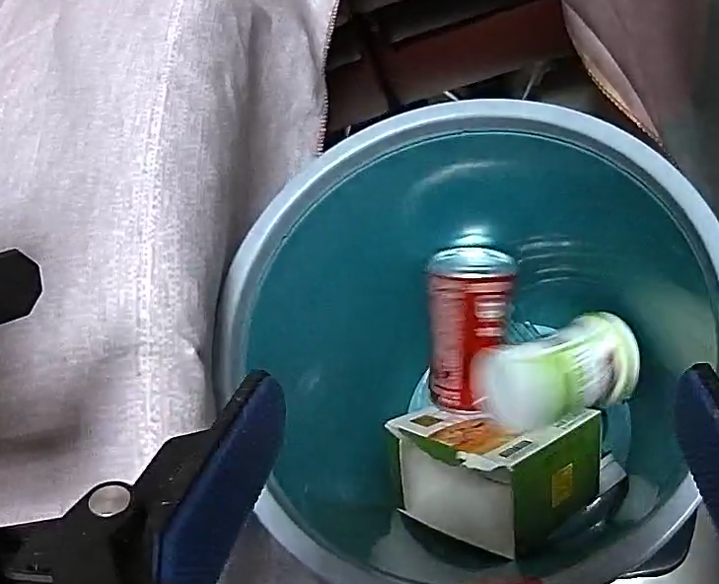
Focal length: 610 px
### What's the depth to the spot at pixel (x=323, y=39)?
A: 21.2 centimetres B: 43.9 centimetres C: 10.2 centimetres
B

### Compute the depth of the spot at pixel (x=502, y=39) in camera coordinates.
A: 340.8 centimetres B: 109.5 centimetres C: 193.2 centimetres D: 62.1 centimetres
D

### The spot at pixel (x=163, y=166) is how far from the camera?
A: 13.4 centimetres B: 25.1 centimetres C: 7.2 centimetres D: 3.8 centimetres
B

